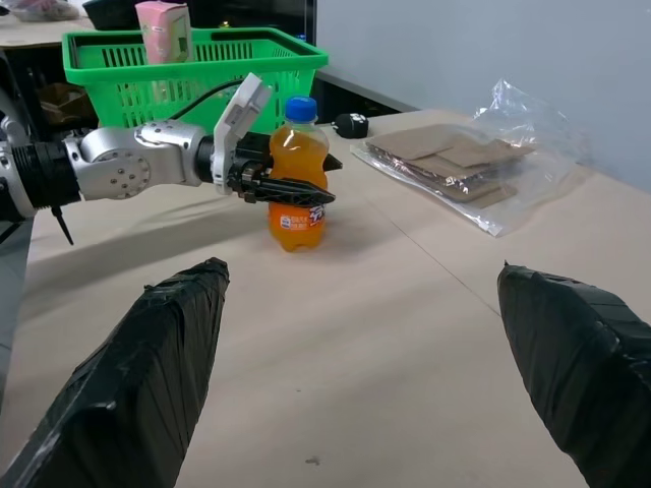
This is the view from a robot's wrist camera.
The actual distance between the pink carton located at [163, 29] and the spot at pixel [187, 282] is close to 0.649 meters.
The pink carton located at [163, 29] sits 0.599 meters from the camera.
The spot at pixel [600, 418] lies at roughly 0.065 meters from the camera.
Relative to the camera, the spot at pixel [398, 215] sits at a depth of 0.491 meters.
